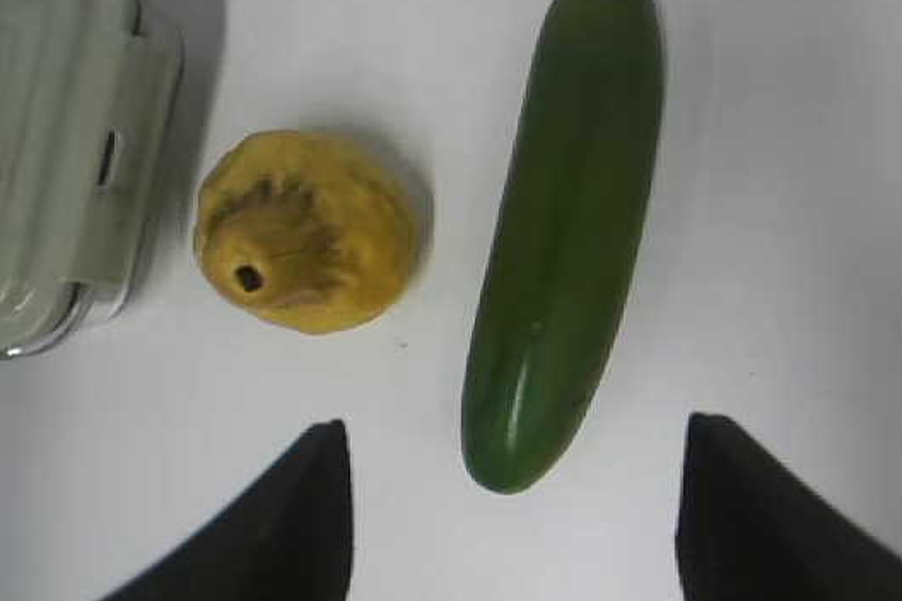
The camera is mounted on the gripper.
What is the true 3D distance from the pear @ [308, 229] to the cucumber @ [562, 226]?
3.1 inches

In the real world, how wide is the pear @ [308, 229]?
2.8 inches

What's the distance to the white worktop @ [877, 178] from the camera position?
11.1 inches

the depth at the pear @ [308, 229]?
9.9 inches

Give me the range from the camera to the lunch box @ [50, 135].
10.8 inches

